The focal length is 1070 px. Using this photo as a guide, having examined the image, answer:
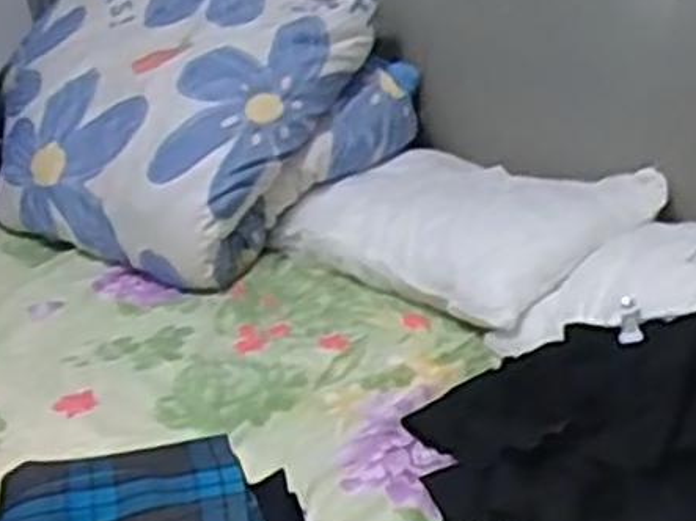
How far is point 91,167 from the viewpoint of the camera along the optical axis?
1405 millimetres

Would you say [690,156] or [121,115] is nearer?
[690,156]

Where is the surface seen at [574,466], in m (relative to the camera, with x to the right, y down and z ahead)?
(0.193, 0.177, 0.945)

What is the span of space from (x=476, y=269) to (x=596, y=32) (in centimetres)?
34.0

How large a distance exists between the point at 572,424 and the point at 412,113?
62.1 cm

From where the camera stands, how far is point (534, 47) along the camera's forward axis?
1.365 meters

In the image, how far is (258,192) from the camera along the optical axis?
1.353 meters

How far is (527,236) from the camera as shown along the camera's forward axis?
4.046ft

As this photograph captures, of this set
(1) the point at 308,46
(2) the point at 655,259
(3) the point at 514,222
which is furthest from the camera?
(1) the point at 308,46

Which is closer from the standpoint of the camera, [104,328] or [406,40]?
[104,328]

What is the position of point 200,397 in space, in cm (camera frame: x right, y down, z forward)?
(-15.7, 14.6, 112.6)

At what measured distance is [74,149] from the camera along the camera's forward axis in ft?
4.734

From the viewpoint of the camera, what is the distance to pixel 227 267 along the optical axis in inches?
53.13

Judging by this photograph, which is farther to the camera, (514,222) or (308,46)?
(308,46)

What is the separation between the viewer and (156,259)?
135.7cm

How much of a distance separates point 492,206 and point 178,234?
388 millimetres

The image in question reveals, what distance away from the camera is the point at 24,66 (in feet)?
5.229

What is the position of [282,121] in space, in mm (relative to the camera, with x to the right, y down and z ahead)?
(-83, -176, 1342)

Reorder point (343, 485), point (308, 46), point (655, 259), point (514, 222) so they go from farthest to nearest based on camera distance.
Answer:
point (308, 46)
point (514, 222)
point (655, 259)
point (343, 485)

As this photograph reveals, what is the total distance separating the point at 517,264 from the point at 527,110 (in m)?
0.279

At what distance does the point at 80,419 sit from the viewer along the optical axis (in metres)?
1.116

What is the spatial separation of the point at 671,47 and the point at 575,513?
1.959ft

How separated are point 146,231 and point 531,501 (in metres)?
0.639
